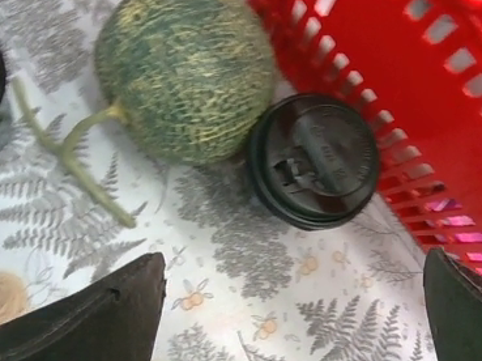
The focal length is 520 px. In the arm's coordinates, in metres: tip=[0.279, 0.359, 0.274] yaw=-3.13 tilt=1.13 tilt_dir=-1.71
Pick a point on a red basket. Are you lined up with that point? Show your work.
Red basket: pixel (429, 73)
Going straight down, the gripper lands at: (192, 299)
Error right in the picture ≈ 0.099 m
Error up in the picture ≈ 0.113 m
Picture right, in the arm's axes = (cos(yaw), sin(yaw)) = (cos(-3.13), sin(-3.13)) = (-1.000, -0.012)
Picture up, in the arm's axes = (-sin(yaw), cos(yaw)) = (0.012, -1.000)
Move = error right * picture right + error up * picture up = 0.099 * (-1.000, -0.012) + 0.113 * (0.012, -1.000) = (-0.098, -0.114) m
New position = tip + move = (0.279, 0.359) + (-0.098, -0.114) = (0.181, 0.245) m
Length of the move = sqrt((-0.098)^2 + (-0.114)^2) = 0.150 m
Lined up (within 0.02 m)? 0.150 >= 0.02, so no
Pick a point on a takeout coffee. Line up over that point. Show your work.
Takeout coffee: pixel (312, 160)
Going straight down, the gripper lands at: (192, 299)
Error right in the picture ≈ 0.059 m
Error up in the picture ≈ 0.082 m
Picture right, in the arm's axes = (cos(yaw), sin(yaw)) = (cos(-3.13), sin(-3.13)) = (-1.000, -0.012)
Picture up, in the arm's axes = (-sin(yaw), cos(yaw)) = (0.012, -1.000)
Move = error right * picture right + error up * picture up = 0.059 * (-1.000, -0.012) + 0.082 * (0.012, -1.000) = (-0.058, -0.083) m
New position = tip + move = (0.279, 0.359) + (-0.058, -0.083) = (0.221, 0.276) m
Length of the move = sqrt((-0.058)^2 + (-0.083)^2) = 0.101 m
Lined up before the move (within 0.02 m)? 0.101 >= 0.02, so no
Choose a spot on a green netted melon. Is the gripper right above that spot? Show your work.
Green netted melon: pixel (186, 71)
Going straight down, the gripper lands at: (192, 299)
Error right in the picture ≈ -0.024 m
Error up in the picture ≈ 0.122 m
Picture right, in the arm's axes = (cos(yaw), sin(yaw)) = (cos(-3.13), sin(-3.13)) = (-1.000, -0.012)
Picture up, in the arm's axes = (-sin(yaw), cos(yaw)) = (0.012, -1.000)
Move = error right * picture right + error up * picture up = -0.024 * (-1.000, -0.012) + 0.122 * (0.012, -1.000) = (0.025, -0.122) m
New position = tip + move = (0.279, 0.359) + (0.025, -0.122) = (0.304, 0.237) m
Length of the move = sqrt(0.025^2 + (-0.122)^2) = 0.125 m
Lined up (within 0.02 m)? 0.125 >= 0.02, so no
